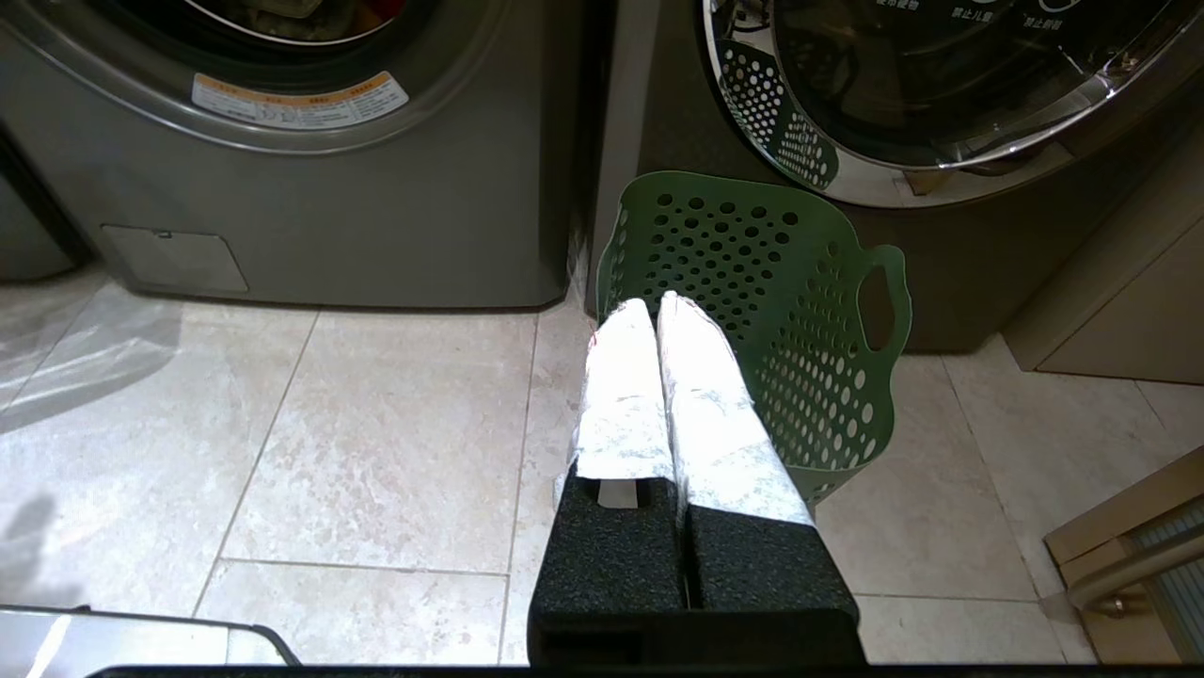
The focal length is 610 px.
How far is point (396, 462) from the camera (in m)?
0.788
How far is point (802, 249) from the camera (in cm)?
76.5
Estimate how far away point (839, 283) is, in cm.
69.8
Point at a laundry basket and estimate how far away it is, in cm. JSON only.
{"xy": [737, 243], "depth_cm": 79.0}
